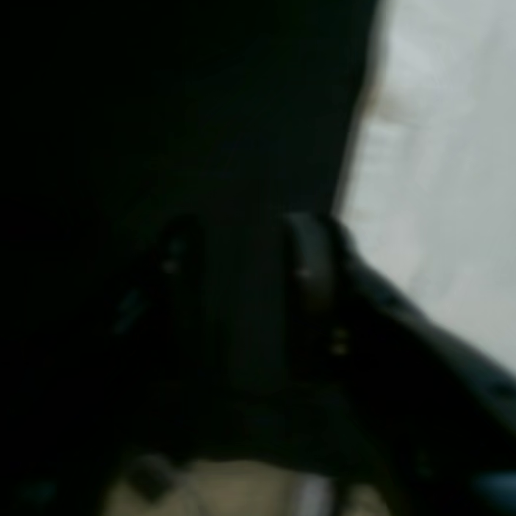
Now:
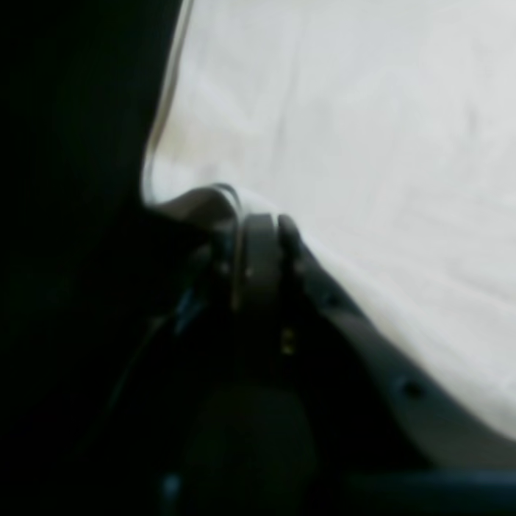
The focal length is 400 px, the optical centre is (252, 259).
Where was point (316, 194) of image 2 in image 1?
[503, 147]
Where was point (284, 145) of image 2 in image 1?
[470, 101]
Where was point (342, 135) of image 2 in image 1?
out of view
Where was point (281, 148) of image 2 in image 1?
[467, 104]
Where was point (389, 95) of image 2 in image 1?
out of view
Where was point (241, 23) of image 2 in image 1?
out of view
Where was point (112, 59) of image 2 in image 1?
[318, 33]
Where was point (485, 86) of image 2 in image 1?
out of view
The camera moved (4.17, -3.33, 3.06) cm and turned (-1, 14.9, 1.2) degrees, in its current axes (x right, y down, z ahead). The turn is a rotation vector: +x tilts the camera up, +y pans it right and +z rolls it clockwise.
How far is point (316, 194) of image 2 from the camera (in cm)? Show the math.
In image 1: (503, 147)
Lens distortion: small
Corrected for the turn = (503, 147) rotated by (1, -14.9, -1.2) degrees = (375, 149)
Parallax in x = 375 - 316 = 59 px
Pixels from centre = 375 - 252 = 123 px
Depth = (focal length * move right - pixels from centre * move ahead) / parallax = (400 * 4.17 - 123 * 3.06) / 59 = (1668 - 376.38) / 59 = 1291.62 / 59 = 21.9 cm
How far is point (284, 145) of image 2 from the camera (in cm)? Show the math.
In image 1: (470, 101)
Lens distortion: small
Corrected for the turn = (470, 101) rotated by (1, -14.9, -1.2) degrees = (347, 105)
Parallax in x = 347 - 284 = 63 px
Pixels from centre = 347 - 252 = 95 px
Depth = (focal length * move right - pixels from centre * move ahead) / parallax = (400 * 4.17 - 95 * 3.06) / 63 = (1668 - 290.7) / 63 = 1377.3 / 63 = 21.9 cm
